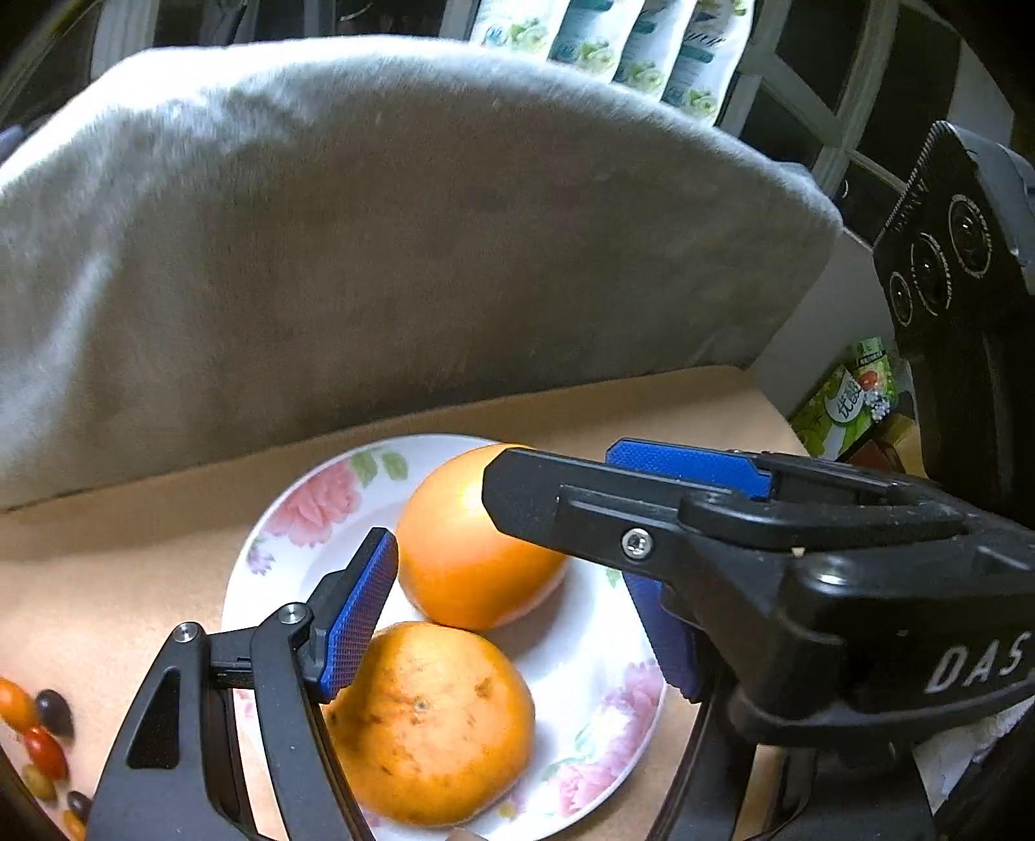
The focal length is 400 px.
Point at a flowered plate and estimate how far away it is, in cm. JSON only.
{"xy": [583, 655], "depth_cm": 14.9}
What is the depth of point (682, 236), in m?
0.177
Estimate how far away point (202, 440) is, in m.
0.135
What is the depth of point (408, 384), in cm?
18.1
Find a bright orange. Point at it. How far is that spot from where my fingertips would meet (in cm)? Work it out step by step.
Where the fingertips would meet: at (508, 533), depth ≈ 13.1 cm
Bright orange: at (469, 576), depth ≈ 11.7 cm
Forward = object depth - fingertip depth = 11.7 - 13.1 = -1.4 cm
Right of the fingertips ≈ -1.2 cm
Down from the fingertips ≈ 1.1 cm
Straight-line distance = sqrt(forward^2 + right^2 + down^2) = sqrt((-1.4)^2 + (-1.2)^2 + 1.1^2) = 2.1 cm
